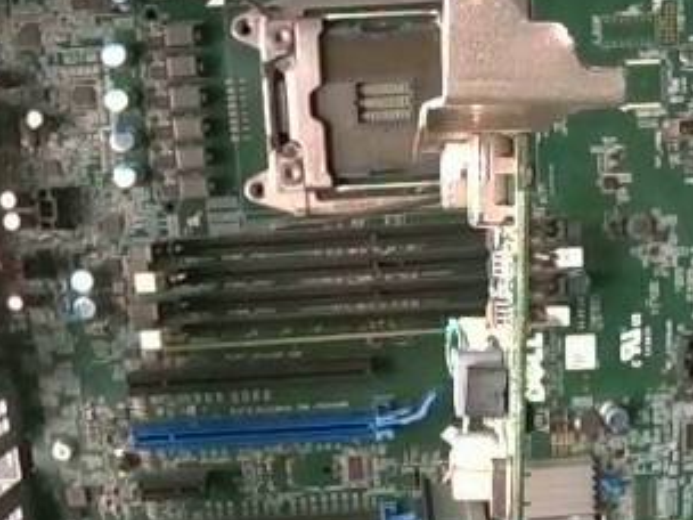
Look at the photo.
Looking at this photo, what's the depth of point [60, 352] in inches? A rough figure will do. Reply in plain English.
Estimated at 13in.
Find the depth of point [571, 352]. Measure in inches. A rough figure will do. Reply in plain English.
It's roughly 13in from the lens.
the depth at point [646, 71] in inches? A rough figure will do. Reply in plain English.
Somewhere near 13in.
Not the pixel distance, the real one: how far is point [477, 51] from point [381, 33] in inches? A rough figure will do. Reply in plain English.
8in
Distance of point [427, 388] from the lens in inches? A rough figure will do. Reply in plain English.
It's 13in away.
